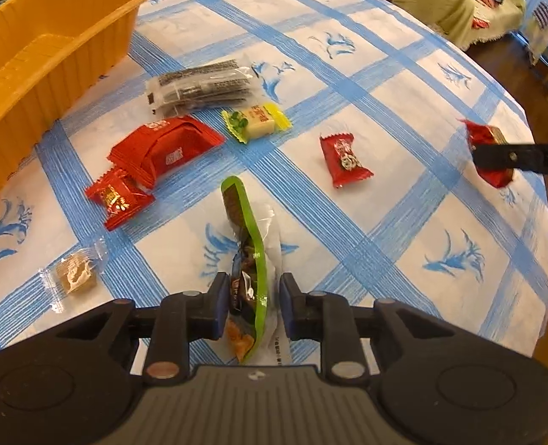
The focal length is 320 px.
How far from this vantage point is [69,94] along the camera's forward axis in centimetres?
19.8

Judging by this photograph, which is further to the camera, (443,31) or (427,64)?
(443,31)

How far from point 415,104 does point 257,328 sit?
0.261 m

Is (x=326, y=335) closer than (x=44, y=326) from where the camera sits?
Yes

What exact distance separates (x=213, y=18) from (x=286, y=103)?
15.8 centimetres

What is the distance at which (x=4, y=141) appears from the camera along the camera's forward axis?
14.9 centimetres

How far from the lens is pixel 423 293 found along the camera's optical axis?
7.43 inches

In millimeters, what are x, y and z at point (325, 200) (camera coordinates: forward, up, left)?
(208, 14, -34)

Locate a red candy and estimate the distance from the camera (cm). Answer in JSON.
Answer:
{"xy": [344, 159], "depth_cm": 20.5}

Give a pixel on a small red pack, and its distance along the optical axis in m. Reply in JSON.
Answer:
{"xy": [118, 199], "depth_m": 0.165}

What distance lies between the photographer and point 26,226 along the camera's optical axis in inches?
6.48

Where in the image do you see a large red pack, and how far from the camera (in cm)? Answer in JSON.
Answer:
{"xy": [166, 147], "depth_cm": 18.4}

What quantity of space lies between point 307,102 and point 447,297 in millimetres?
186

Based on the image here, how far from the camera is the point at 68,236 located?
0.552ft

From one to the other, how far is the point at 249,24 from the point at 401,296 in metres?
0.303

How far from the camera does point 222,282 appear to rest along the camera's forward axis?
0.403 ft

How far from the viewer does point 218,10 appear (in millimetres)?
303

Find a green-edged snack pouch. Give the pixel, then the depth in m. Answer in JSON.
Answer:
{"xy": [247, 247], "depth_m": 0.137}

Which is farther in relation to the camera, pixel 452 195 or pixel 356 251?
pixel 452 195

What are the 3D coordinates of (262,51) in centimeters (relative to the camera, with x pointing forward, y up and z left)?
(27.2, 16.3, 1.0)

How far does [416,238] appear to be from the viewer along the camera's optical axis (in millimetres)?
207

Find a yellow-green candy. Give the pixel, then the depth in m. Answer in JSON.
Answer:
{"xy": [256, 121], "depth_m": 0.214}
